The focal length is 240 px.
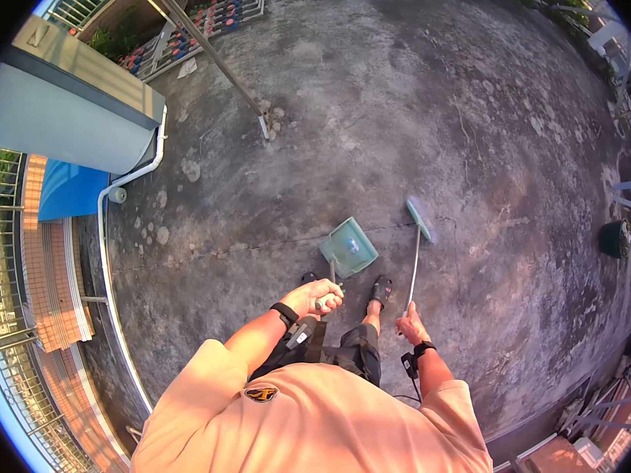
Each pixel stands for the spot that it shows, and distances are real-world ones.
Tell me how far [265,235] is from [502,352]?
160.9 centimetres

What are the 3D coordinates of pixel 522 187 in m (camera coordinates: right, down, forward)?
(1.250, -0.306, 1.041)

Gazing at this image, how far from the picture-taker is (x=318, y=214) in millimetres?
1256

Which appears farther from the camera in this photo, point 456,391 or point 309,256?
point 309,256

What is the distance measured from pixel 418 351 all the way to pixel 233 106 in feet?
5.117

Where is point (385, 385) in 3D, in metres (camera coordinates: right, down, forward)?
(0.408, 0.878, 1.181)

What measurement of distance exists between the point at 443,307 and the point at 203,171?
5.237 ft

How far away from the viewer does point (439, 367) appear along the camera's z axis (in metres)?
0.396

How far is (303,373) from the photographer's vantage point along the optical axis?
34.7cm

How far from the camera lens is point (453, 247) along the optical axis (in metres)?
1.138

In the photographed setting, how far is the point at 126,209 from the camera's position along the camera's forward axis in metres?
1.391

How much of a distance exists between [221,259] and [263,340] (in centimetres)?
101.2

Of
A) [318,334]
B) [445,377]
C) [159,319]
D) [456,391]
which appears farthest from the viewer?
[159,319]

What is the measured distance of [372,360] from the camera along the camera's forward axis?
2.073 feet

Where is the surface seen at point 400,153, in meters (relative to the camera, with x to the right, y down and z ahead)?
(0.451, -0.441, 1.176)

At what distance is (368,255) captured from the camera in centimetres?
117.9

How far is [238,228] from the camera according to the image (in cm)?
129.9

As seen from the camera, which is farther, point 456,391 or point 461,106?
point 461,106

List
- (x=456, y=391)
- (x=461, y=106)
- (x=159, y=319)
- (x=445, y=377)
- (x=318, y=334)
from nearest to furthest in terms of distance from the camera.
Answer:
(x=456, y=391)
(x=445, y=377)
(x=318, y=334)
(x=461, y=106)
(x=159, y=319)

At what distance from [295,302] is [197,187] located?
3.790 ft

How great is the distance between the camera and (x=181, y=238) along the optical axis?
1.344m

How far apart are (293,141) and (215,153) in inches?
19.50
